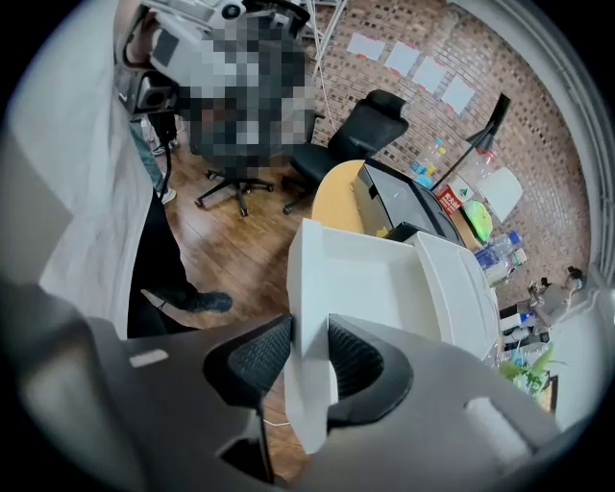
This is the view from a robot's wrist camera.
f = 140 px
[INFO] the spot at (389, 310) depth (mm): 164
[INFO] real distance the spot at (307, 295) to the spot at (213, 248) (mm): 988
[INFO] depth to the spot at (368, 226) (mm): 251
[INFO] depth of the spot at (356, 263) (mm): 177
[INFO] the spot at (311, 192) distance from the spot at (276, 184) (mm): 372
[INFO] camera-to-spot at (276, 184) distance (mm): 1332
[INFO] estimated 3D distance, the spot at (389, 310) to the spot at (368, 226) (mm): 147
